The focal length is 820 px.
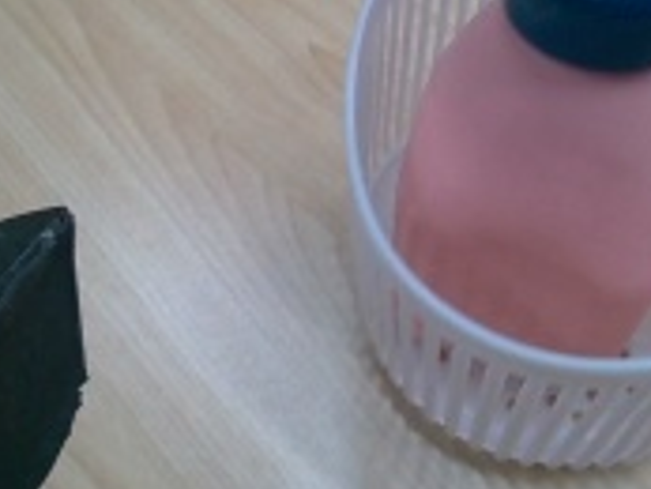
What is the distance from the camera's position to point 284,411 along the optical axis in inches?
9.43

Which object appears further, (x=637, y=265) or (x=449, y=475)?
(x=449, y=475)

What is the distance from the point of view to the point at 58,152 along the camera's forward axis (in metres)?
0.295

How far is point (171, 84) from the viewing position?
1.014 ft

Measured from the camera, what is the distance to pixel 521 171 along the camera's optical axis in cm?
16.5

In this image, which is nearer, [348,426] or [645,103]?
[645,103]

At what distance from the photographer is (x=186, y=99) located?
30.5cm

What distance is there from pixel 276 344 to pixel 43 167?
4.38 inches

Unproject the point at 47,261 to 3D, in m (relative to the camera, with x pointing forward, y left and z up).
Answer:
(0.085, 0.029, -0.002)

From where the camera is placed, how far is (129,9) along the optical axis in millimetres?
333

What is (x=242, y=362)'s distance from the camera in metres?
0.248

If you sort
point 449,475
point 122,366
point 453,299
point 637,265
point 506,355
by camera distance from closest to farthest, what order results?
point 506,355 < point 637,265 < point 453,299 < point 449,475 < point 122,366

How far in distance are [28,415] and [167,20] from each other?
10.72 inches

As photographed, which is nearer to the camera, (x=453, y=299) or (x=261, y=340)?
(x=453, y=299)

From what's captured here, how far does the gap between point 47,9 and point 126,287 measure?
14.2cm

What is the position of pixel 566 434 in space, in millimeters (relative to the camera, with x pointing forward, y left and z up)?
(192, -56, -44)

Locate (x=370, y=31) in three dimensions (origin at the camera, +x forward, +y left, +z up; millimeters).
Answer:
(193, -11, 51)

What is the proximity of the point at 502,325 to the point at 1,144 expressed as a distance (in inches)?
7.81

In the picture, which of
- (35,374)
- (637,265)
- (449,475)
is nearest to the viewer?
(35,374)

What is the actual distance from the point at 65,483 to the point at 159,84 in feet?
0.491

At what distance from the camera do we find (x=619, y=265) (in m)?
0.172

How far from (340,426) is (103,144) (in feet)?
0.445

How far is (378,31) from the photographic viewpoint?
0.650 feet
